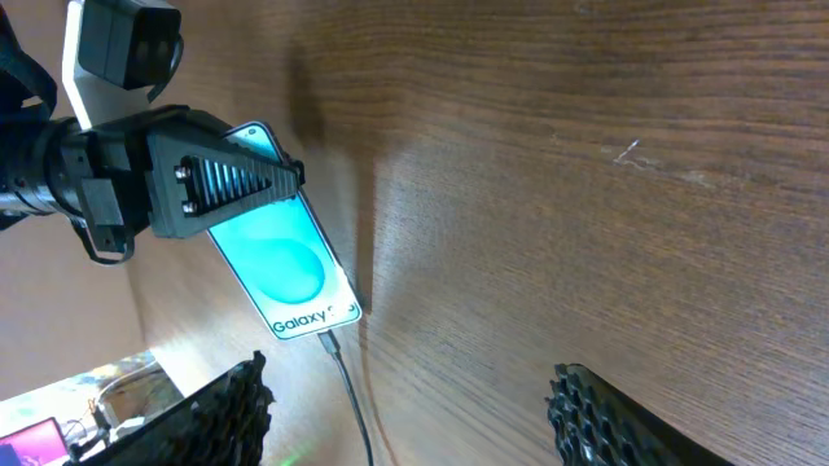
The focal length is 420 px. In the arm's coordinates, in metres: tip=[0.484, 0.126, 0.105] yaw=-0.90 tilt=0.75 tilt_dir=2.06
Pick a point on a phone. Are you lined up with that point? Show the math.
Phone: pixel (272, 244)
Going straight down, the gripper lands at: (597, 256)
Error right in the picture ≈ -0.189 m
Error up in the picture ≈ -0.030 m (measured in the arm's xy plane; from this camera angle, the point appears above the landing spot)
Picture right, in the arm's axes = (cos(yaw), sin(yaw)) = (cos(-0.90), sin(-0.90)) = (0.622, -0.783)
Picture up, in the arm's axes = (-sin(yaw), cos(yaw)) = (0.783, 0.622)
Move = error right × picture right + error up × picture up = -0.189 × (0.622, -0.783) + (-0.030) × (0.783, 0.622) = (-0.141, 0.129) m
Target = tip + move = (0.484, 0.126) + (-0.141, 0.129) = (0.343, 0.255) m
Distance to move = √((-0.141)² + 0.129²) = 0.191 m
Lined up (within 0.02 m)? 0.191 ≥ 0.02, so no
